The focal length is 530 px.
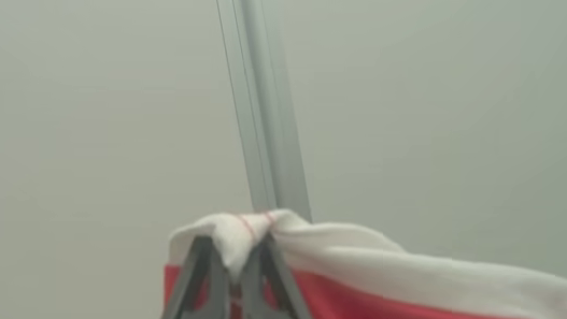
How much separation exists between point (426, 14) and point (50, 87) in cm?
47.2

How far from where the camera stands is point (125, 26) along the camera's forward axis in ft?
1.717

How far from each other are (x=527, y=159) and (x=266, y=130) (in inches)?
15.63

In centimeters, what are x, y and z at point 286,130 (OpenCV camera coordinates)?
(0.3, -3.1, 59.3)

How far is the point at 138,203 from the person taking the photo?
1.655 ft

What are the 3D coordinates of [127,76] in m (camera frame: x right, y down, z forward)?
(-0.153, -0.080, 0.517)

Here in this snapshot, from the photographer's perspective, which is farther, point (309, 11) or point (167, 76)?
point (309, 11)

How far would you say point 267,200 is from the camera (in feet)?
1.858

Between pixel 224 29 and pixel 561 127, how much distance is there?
52.1 centimetres

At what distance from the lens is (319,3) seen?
636 millimetres

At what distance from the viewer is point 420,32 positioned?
2.290ft

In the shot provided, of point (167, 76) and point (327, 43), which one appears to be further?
point (327, 43)

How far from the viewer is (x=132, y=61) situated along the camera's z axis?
1.712ft

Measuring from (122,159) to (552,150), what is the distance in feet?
1.986

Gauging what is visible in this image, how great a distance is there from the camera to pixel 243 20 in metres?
0.588

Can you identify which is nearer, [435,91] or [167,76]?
[167,76]

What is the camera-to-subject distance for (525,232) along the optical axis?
73.9cm

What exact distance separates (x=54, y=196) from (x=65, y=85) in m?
0.105

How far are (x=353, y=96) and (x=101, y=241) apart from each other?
1.093 feet

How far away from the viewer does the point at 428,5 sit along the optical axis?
0.710m

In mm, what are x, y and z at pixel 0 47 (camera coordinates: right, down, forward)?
(-254, -101, 465)
